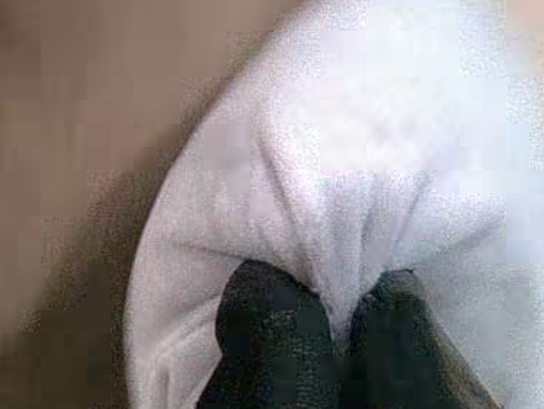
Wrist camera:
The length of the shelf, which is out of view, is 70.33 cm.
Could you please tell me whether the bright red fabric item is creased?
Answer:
It's creased, but whitish, not red.
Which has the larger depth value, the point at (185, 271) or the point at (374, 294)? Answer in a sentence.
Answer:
Between the point at (185, 271) and the point at (374, 294), the one lying at greater depth is the point at (185, 271).
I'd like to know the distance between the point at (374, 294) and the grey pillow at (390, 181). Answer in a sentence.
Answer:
The distance of the point at (374, 294) from the grey pillow at (390, 181) is about 1.6 cm.
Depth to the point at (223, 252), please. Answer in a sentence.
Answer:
By my estimate, the point at (223, 252) is 9.3 cm from the camera.
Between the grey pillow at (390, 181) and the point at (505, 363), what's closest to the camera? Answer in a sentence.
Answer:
Between the grey pillow at (390, 181) and the point at (505, 363), the lens is nearest to the grey pillow at (390, 181).
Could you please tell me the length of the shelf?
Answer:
The shelf is 70.33 cm long.
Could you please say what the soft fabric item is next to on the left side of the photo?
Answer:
The soft fabric item is next to a plain brown surface.
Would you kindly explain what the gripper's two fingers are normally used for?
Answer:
They are normally used for grasping and holding objects.
